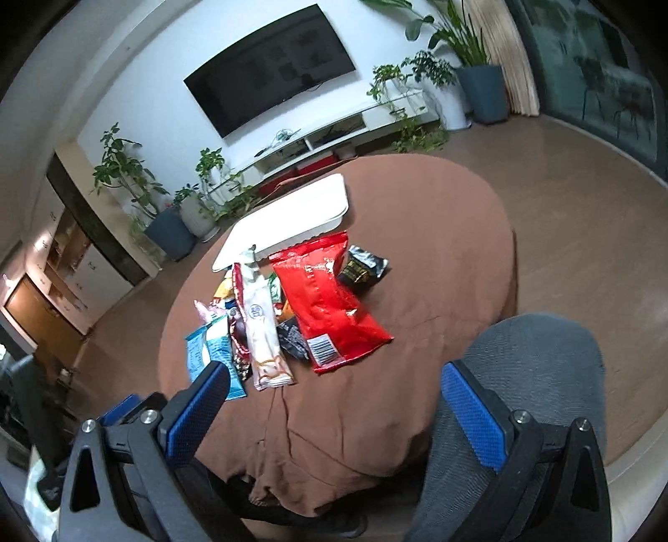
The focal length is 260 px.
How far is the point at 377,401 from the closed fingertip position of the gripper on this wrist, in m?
0.10

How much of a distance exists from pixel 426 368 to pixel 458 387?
0.12 meters

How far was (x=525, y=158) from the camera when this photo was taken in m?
1.15

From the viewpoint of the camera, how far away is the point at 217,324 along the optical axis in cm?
29.1

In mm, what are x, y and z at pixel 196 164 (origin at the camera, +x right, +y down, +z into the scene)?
(-1396, -1261, 2089)

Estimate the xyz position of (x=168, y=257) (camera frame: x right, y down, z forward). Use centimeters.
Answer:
(-206.6, -39.1, 268.3)

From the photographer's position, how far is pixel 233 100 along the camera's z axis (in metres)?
1.72

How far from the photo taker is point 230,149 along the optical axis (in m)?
2.07

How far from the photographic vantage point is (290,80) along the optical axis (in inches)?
65.99

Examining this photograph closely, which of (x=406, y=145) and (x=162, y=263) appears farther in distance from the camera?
(x=162, y=263)

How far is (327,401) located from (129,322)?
3007 mm

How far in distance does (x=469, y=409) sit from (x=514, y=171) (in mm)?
1629

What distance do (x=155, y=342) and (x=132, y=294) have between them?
1.87 metres

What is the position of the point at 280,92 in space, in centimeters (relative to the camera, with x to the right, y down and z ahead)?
(-48.3, -176.2, 174.9)

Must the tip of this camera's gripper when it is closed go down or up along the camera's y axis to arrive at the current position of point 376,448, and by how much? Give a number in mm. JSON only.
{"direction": "down", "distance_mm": 88}

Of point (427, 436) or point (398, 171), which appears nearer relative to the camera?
point (427, 436)

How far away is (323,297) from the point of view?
0.23 meters

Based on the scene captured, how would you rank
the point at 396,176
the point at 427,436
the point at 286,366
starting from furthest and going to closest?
the point at 396,176
the point at 286,366
the point at 427,436

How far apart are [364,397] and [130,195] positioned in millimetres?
3188

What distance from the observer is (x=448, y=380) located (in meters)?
0.10

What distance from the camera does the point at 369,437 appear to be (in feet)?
0.58

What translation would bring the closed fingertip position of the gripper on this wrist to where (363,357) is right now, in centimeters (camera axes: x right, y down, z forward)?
(2.7, 2.9, 10.9)

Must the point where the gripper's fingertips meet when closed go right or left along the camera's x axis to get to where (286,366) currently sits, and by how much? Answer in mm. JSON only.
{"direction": "left", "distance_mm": 49}

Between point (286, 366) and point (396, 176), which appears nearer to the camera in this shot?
point (286, 366)

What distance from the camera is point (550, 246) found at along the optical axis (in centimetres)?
73.3

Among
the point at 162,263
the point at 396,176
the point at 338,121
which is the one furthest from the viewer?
the point at 162,263

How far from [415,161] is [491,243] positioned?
0.32 metres
